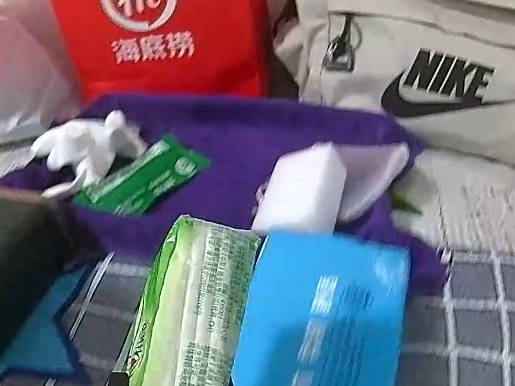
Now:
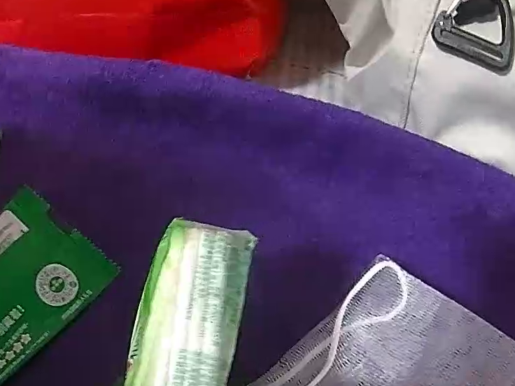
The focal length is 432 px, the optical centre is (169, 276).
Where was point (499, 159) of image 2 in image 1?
[362, 106]
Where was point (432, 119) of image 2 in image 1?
[331, 99]
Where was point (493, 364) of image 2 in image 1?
[359, 153]
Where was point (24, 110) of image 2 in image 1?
[152, 118]
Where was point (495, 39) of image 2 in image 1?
[346, 60]
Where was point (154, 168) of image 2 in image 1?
[219, 134]
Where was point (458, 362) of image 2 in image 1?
[346, 157]
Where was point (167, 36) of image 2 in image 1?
[220, 84]
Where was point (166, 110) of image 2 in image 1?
[223, 112]
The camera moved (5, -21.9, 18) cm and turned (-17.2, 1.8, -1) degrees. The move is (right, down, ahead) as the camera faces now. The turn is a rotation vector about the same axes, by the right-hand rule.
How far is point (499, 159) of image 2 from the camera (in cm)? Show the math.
Match in image 1: (362, 106)
Lens distortion: too large to triangulate
Depth by eye ≈ 13.1 cm
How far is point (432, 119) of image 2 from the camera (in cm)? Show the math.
Match in image 1: (331, 99)
Lens distortion: too large to triangulate
Depth by eye ≈ 14.1 cm
